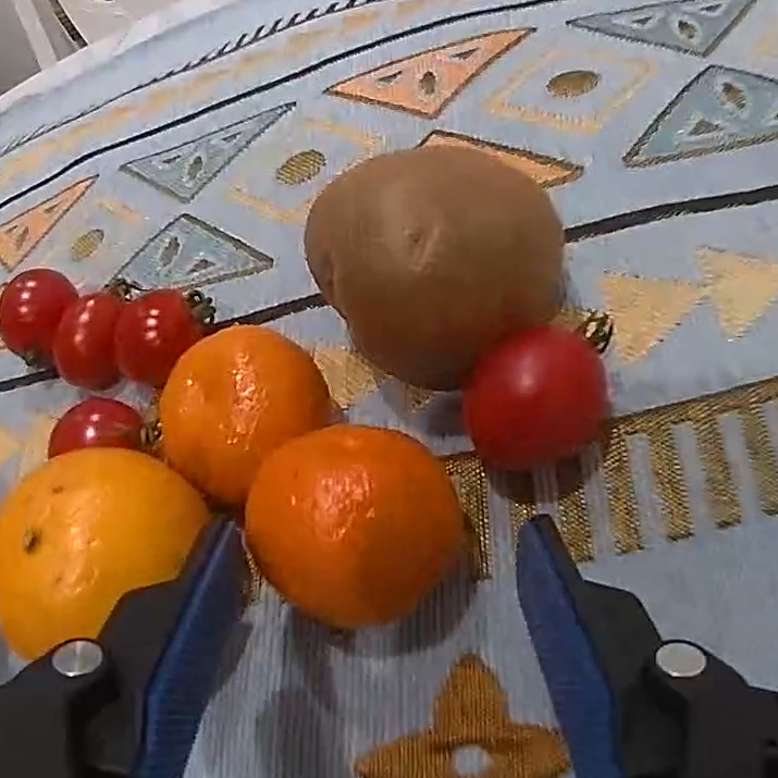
1. Grasp planning: width of the mandarin at pixel [355, 523], in centimeters? Tell me briefly.
Just about 4.0cm.
2. need distance the brown kiwi at pixel [436, 262] to the mandarin at pixel [355, 523]
(in centimeters) Tell me briefly.
Just about 5.3cm.
3. How far from the camera would you say the mandarin at pixel [355, 523] is, in centimeters? Tell me briefly.
It's 11.5cm away.
